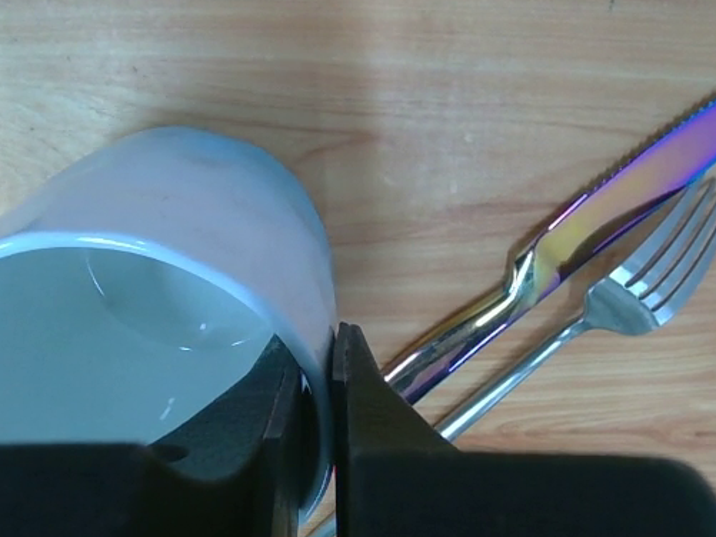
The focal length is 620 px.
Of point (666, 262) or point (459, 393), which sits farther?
point (459, 393)

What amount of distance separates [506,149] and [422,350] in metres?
0.074

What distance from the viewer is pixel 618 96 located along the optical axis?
18.2 centimetres

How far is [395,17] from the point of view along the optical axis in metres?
0.169

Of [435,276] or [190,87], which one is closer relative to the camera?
[190,87]

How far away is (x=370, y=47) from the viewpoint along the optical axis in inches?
6.79

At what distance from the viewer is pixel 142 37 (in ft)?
0.553

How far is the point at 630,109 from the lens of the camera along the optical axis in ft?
0.602

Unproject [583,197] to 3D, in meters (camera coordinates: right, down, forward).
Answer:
(0.071, -0.022, 0.194)

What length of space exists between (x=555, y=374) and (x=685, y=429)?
0.062 metres

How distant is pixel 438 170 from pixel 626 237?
66 millimetres

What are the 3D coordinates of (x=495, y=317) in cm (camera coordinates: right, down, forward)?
(4.6, 1.7, 20.9)

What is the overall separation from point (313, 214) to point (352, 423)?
0.345 ft

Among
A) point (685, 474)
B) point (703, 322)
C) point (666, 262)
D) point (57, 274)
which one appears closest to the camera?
point (685, 474)

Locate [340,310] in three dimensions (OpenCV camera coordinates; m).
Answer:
(-0.006, 0.014, 0.211)

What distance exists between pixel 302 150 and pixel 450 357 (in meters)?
0.088

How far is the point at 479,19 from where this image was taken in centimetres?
17.0

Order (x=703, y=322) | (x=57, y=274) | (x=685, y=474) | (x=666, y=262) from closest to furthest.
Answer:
(x=685, y=474) < (x=57, y=274) < (x=666, y=262) < (x=703, y=322)

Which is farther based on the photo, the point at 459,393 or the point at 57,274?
the point at 459,393

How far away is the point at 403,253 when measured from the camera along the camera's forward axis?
202 mm

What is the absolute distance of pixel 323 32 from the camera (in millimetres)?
170

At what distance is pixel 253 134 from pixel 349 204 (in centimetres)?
3.6

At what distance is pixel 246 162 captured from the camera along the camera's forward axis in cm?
16.5
